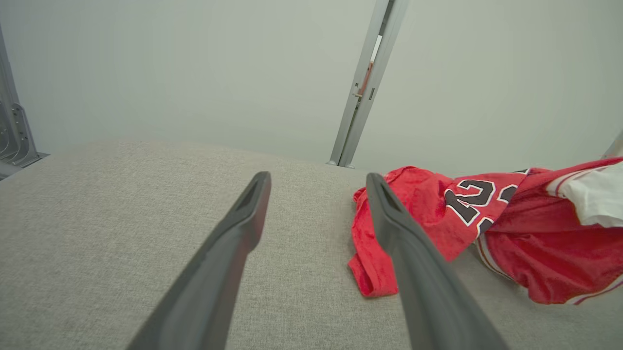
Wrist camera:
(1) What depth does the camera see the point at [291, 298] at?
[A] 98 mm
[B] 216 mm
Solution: [B] 216 mm
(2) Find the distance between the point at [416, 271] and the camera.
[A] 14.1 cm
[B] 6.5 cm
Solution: [B] 6.5 cm
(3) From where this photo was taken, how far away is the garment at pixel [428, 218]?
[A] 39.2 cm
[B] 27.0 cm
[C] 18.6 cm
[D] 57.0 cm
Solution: [B] 27.0 cm
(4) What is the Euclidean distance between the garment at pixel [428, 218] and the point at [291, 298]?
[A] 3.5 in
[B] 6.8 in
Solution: [B] 6.8 in
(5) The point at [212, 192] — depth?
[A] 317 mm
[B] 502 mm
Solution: [A] 317 mm
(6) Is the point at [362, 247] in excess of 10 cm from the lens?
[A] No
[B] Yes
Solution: [B] Yes
